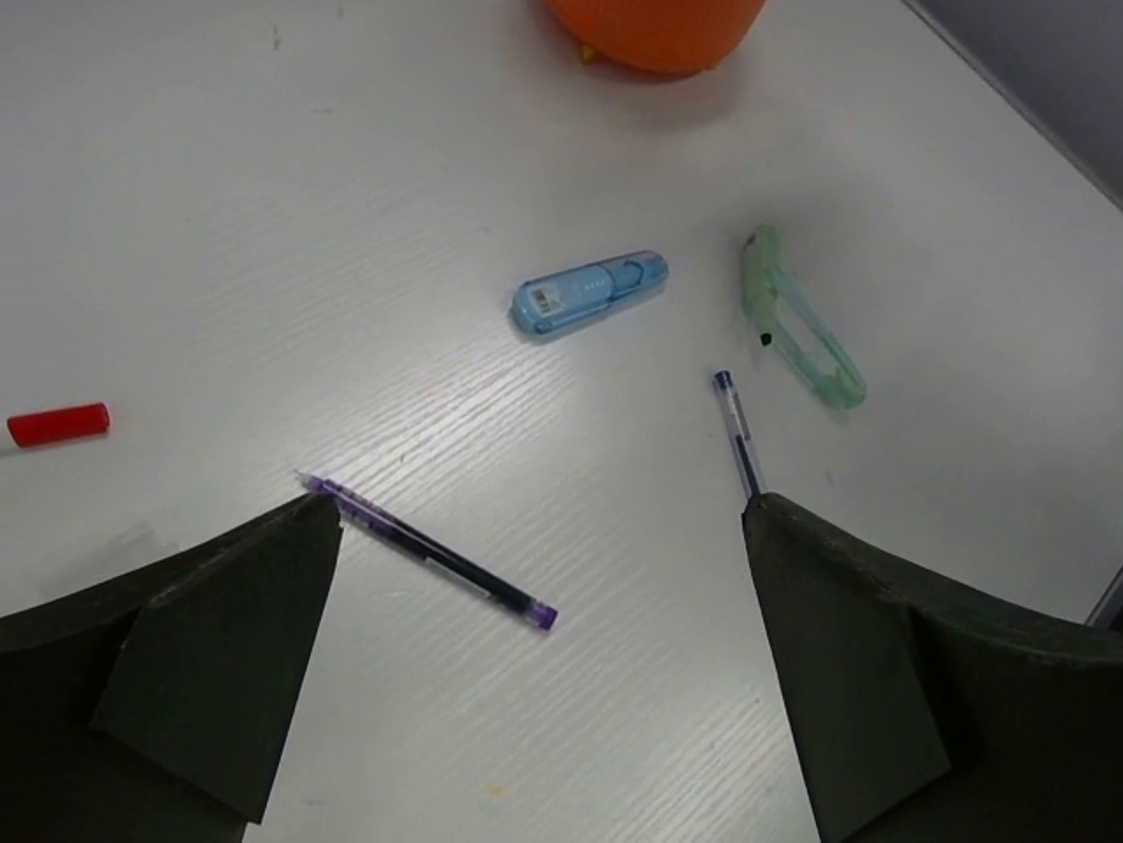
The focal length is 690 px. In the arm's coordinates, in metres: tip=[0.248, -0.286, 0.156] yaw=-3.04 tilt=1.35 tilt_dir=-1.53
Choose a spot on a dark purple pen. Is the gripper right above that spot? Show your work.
Dark purple pen: pixel (357, 508)
Going straight down, the gripper lands at: (468, 624)
Gap right in the image ≈ -0.048 m
Gap up in the image ≈ 0.044 m
Image right, in the arm's axes = (cos(yaw), sin(yaw)) = (cos(-3.04), sin(-3.04)) = (-0.995, -0.101)
Image up, in the arm's axes = (-sin(yaw), cos(yaw)) = (0.101, -0.995)
Move = gap right × image right + gap up × image up = -0.048 × (-0.995, -0.101) + 0.044 × (0.101, -0.995) = (0.052, -0.039) m
Goal = tip + move = (0.248, -0.286) + (0.052, -0.039) = (0.300, -0.325) m
Distance to move = √(0.052² + (-0.039)²) = 0.065 m
Lined up (within 0.02 m)? 0.065 ≥ 0.02, so no
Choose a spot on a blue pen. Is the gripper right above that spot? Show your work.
Blue pen: pixel (730, 403)
Going straight down, the gripper lands at: (468, 624)
Gap right in the image ≈ 0.124 m
Gap up in the image ≈ 0.113 m
Image right, in the arm's axes = (cos(yaw), sin(yaw)) = (cos(-3.04), sin(-3.04)) = (-0.995, -0.101)
Image up, in the arm's axes = (-sin(yaw), cos(yaw)) = (0.101, -0.995)
Move = gap right × image right + gap up × image up = 0.124 × (-0.995, -0.101) + 0.113 × (0.101, -0.995) = (-0.112, -0.125) m
Goal = tip + move = (0.248, -0.286) + (-0.112, -0.125) = (0.136, -0.411) m
Distance to move = √((-0.112)² + (-0.125)²) = 0.168 m
Lined up (within 0.02 m)? 0.168 ≥ 0.02, so no
